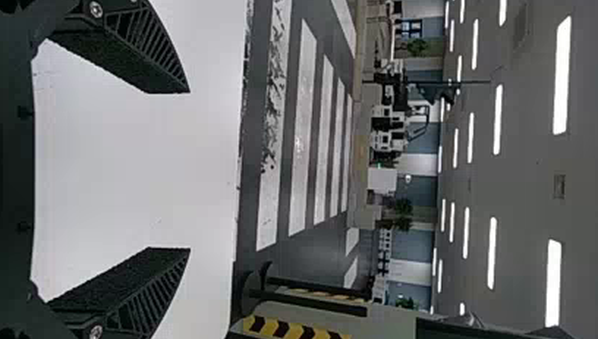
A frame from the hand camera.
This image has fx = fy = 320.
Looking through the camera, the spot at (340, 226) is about 5.88 m away.
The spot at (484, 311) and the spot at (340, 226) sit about 3.17 m from each other.
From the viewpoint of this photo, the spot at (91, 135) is 0.35 m away.
